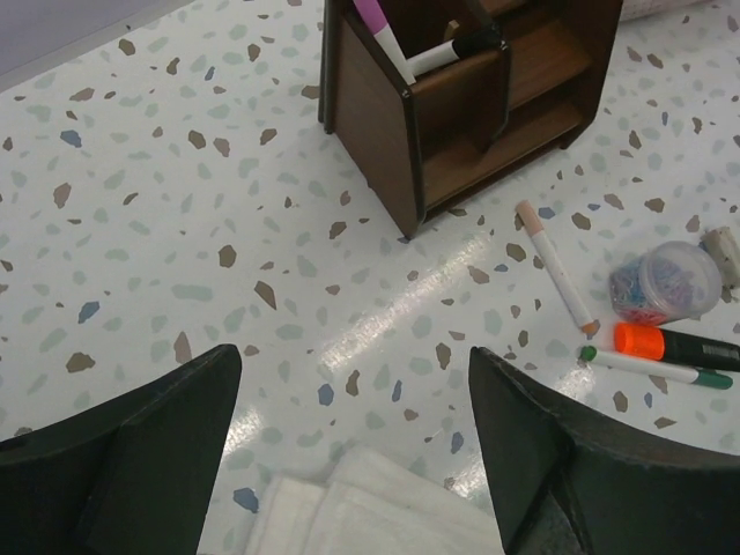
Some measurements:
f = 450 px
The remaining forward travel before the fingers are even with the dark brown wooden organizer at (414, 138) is 0.177 m.
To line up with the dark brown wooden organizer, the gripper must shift right.
